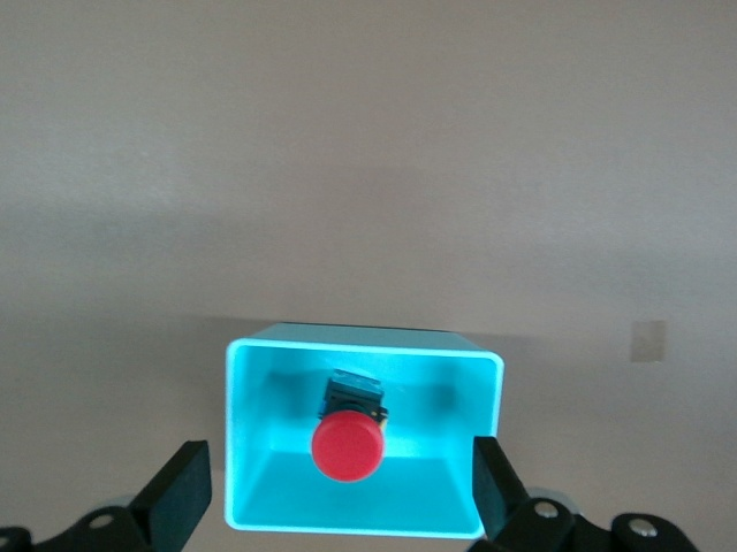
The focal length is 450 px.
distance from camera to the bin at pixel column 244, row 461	0.26 m
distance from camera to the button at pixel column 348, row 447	0.23 m
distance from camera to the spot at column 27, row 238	0.29 m
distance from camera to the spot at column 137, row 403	0.30 m
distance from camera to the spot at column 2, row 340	0.30 m
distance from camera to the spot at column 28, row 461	0.31 m
